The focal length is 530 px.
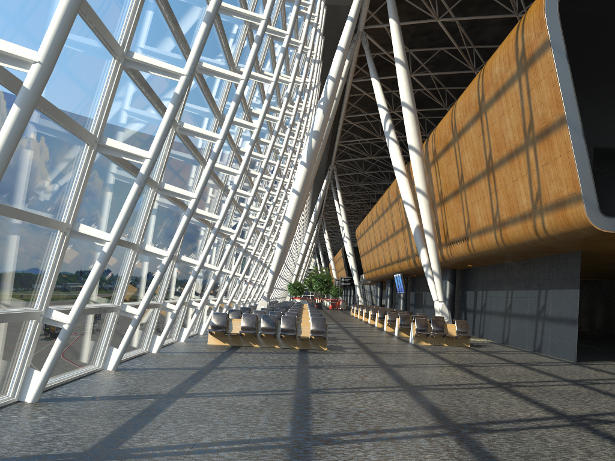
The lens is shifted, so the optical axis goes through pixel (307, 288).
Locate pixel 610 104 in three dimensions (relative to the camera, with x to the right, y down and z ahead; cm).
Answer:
(956, -579, 1672)

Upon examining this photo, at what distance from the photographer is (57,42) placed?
383cm

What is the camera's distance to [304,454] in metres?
4.93

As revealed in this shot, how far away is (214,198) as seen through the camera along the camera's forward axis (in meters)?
14.2

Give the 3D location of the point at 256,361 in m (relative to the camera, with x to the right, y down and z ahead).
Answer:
(-1.09, 1.57, 11.38)

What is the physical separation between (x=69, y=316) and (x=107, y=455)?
2480 millimetres

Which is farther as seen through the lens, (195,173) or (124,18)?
(195,173)

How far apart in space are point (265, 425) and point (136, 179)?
11.0ft

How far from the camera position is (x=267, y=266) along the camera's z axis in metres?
28.1

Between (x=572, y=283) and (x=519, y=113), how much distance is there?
202 inches

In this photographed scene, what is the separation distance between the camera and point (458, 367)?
39.2 ft

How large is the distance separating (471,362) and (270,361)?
16.7ft

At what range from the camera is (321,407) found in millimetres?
7021

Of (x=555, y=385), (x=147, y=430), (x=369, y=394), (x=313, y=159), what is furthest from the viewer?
(x=313, y=159)

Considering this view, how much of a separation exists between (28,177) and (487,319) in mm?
19098

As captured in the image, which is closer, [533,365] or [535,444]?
[535,444]

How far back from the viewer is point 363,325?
28.0m

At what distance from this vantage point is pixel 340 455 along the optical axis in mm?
4952

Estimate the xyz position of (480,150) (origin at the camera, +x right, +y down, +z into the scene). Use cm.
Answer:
(510, -406, 1563)

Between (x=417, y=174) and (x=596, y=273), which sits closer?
(x=417, y=174)

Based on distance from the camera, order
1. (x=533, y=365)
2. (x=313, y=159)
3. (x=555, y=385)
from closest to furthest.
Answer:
(x=555, y=385) < (x=533, y=365) < (x=313, y=159)

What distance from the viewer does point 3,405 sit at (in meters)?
6.23

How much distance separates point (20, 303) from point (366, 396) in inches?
189
